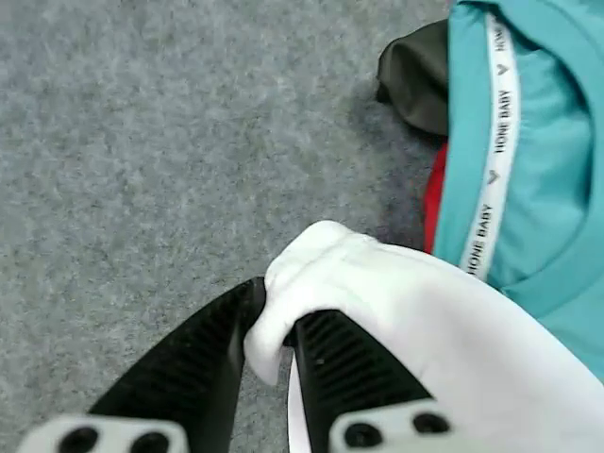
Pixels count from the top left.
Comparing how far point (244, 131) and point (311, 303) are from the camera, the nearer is point (311, 303).
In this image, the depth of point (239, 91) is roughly 21.2 centimetres.
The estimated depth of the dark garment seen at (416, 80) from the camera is 19.8 centimetres.
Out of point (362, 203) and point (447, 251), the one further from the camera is point (362, 203).
